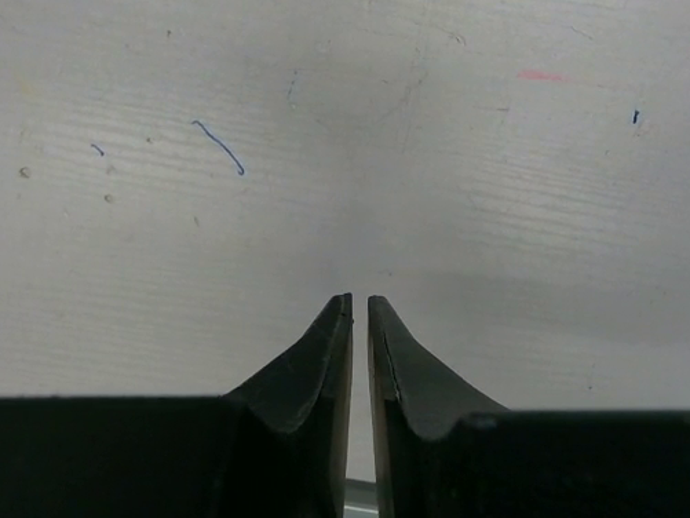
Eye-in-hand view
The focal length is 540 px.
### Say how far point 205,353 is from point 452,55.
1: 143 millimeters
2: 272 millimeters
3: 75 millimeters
1

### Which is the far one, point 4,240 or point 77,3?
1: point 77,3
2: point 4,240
2

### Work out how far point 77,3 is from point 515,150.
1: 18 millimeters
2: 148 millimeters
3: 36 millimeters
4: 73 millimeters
2

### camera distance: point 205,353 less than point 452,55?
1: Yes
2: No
2

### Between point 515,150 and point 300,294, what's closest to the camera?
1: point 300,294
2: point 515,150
2

